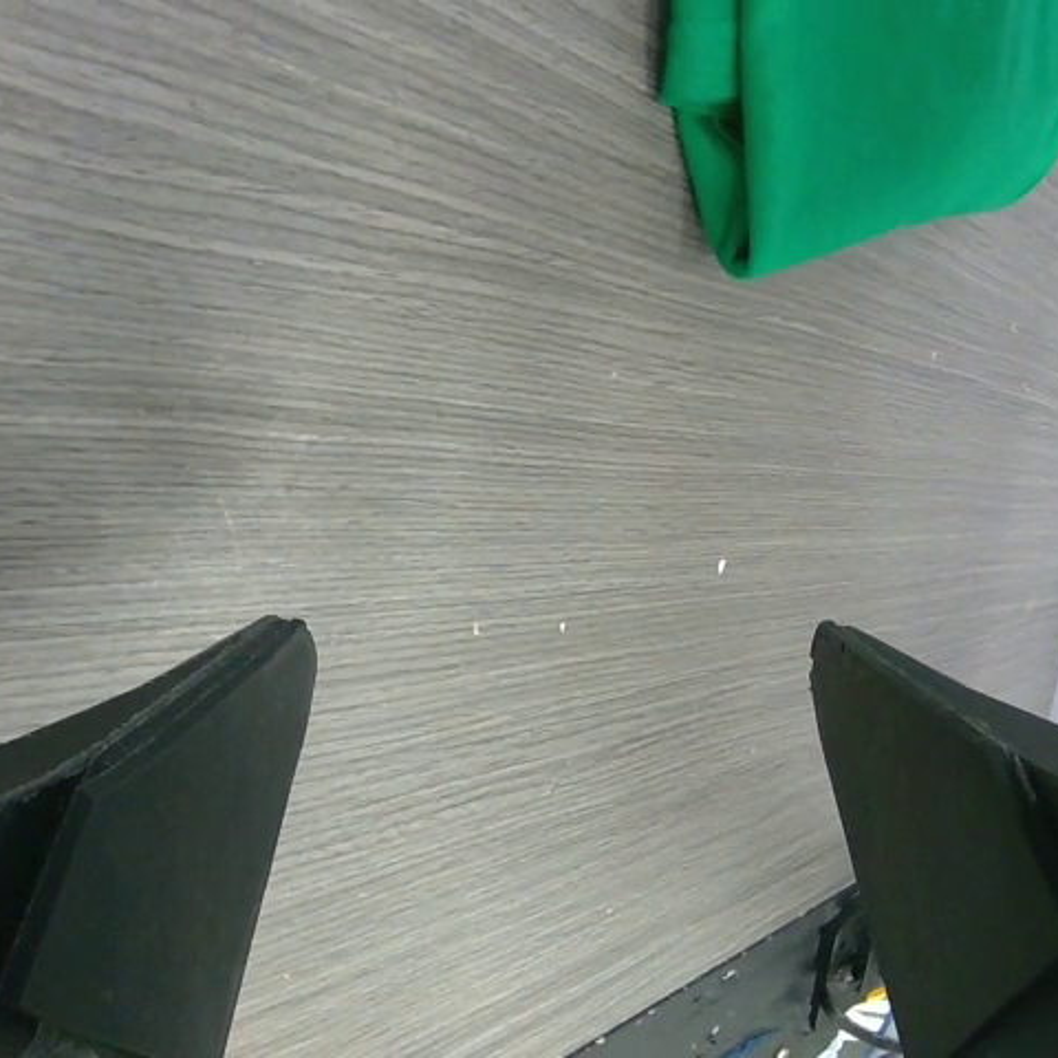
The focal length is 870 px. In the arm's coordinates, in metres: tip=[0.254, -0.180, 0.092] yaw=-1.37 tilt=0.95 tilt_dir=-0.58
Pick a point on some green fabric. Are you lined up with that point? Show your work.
Green fabric: at (838, 122)
Going straight down, the gripper lands at: (327, 549)
Offset right in the picture ≈ 0.156 m
Offset up in the picture ≈ 0.108 m
Picture right, in the arm's axes = (cos(yaw), sin(yaw)) = (cos(-1.37), sin(-1.37)) = (0.199, -0.980)
Picture up, in the arm's axes = (-sin(yaw), cos(yaw)) = (0.980, 0.199)
Move = offset right * picture right + offset up * picture up = 0.156 * (0.199, -0.980) + 0.108 * (0.980, 0.199) = (0.137, -0.131) m
New position = tip + move = (0.254, -0.180) + (0.137, -0.131) = (0.391, -0.311) m
Length of the move = sqrt(0.137^2 + (-0.131)^2) = 0.190 m
Lined up (within 0.02 m)? 0.190 >= 0.02, so no
